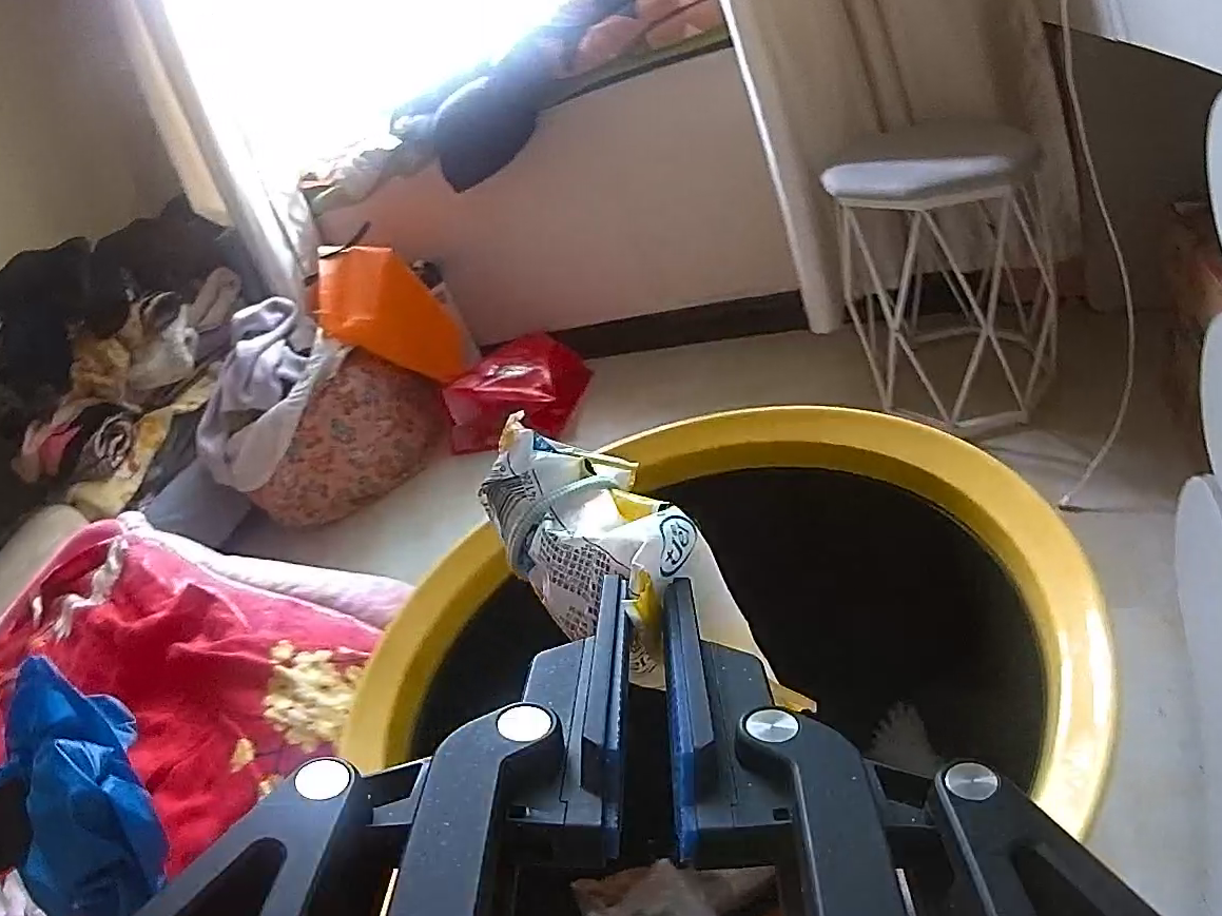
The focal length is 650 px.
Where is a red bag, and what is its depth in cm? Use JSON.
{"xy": [530, 375], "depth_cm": 148.6}
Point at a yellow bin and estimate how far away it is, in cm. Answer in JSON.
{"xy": [870, 527], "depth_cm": 26.3}
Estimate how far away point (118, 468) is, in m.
1.295
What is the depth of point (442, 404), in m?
1.603
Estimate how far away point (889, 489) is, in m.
0.249
